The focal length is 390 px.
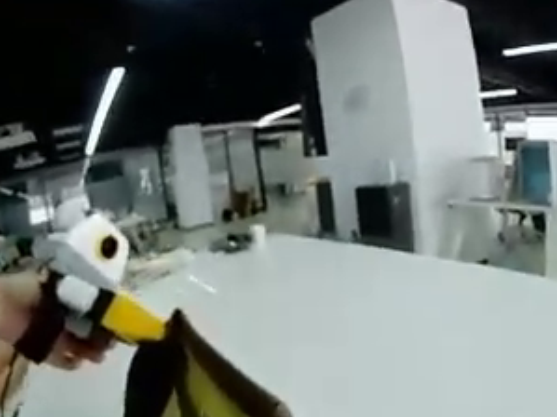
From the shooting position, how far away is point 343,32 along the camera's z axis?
10.497 feet

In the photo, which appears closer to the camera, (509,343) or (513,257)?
(509,343)

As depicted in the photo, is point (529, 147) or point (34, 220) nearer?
point (529, 147)

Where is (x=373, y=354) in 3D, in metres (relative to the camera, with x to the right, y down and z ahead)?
(0.161, 0.246, 0.623)

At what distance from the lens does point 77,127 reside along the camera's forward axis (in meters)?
5.992

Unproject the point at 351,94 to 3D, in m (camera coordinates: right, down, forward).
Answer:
(0.594, -0.999, 3.258)

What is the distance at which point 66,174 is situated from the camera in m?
5.915

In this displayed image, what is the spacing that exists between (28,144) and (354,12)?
5431 millimetres

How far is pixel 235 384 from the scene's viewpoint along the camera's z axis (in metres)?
0.156

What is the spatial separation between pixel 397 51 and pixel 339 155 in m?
1.099

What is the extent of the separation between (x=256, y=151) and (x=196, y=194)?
3.701ft

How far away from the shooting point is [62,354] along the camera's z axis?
0.287 m

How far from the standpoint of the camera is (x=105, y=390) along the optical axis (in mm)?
623

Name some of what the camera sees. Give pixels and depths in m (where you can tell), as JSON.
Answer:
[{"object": "black-and-yellow fabric garment", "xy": [183, 416]}, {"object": "big white table", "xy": [509, 373], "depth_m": 0.478}]

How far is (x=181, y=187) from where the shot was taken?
6009 mm

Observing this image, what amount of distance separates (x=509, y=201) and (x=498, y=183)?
200mm

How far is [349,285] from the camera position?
1.017 m

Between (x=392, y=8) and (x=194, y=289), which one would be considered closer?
(x=194, y=289)
